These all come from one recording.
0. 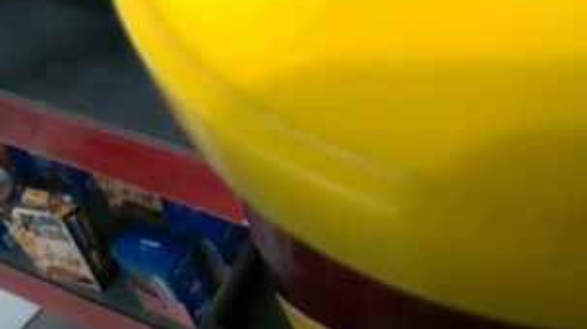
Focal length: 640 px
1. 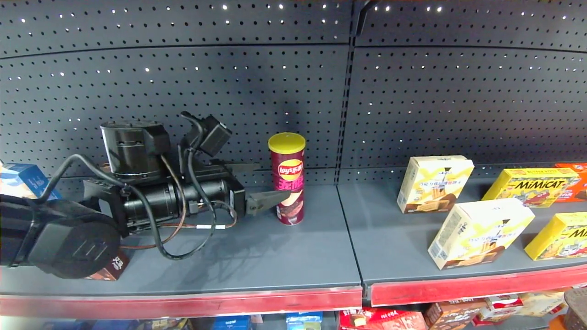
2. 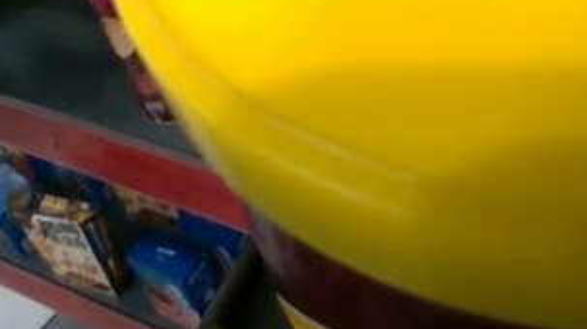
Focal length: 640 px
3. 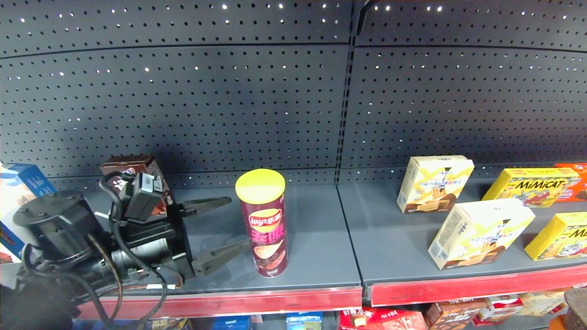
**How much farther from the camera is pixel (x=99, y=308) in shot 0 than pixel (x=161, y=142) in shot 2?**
369 millimeters

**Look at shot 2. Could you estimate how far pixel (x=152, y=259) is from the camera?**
Approximately 826 millimeters

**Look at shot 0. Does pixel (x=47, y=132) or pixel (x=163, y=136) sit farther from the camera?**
Pixel (x=47, y=132)

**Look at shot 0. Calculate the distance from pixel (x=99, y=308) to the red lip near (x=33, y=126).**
Approximately 374 millimeters

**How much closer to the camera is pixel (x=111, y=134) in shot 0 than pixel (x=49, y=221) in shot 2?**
342 millimeters

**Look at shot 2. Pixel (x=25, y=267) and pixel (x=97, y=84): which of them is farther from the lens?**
Pixel (x=25, y=267)

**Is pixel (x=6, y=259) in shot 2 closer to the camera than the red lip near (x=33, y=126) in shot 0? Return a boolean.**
False

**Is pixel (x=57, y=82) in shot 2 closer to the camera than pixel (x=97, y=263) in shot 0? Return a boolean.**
True

